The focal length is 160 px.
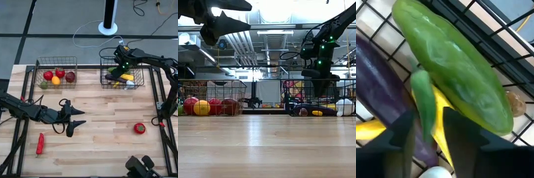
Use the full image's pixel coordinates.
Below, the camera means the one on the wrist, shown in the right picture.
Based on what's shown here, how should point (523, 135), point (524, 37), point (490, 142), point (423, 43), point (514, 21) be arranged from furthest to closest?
point (523, 135) → point (524, 37) → point (423, 43) → point (514, 21) → point (490, 142)

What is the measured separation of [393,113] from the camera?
0.468 ft

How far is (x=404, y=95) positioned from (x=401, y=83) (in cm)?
1.2

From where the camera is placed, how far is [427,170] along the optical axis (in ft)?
0.551

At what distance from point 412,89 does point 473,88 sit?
53 mm

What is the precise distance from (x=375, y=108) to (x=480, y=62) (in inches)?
4.03

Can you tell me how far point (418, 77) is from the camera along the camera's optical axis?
13.6cm

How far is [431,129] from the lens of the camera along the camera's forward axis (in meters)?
0.147

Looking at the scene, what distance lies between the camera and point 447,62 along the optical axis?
5.49 inches

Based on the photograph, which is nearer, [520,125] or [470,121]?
[470,121]

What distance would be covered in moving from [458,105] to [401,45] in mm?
88

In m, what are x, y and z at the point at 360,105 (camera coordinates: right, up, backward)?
(-0.095, -0.019, -0.168)

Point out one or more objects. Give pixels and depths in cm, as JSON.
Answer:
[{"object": "slim green pod", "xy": [423, 105], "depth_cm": 14.0}, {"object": "purple eggplant", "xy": [369, 79], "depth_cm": 13.4}]

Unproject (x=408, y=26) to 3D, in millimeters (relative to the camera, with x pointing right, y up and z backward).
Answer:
(-32, 56, -140)

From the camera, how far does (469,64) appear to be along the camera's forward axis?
142mm

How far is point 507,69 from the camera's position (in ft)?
0.587

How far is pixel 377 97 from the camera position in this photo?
5.38 inches

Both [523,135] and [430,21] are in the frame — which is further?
[523,135]
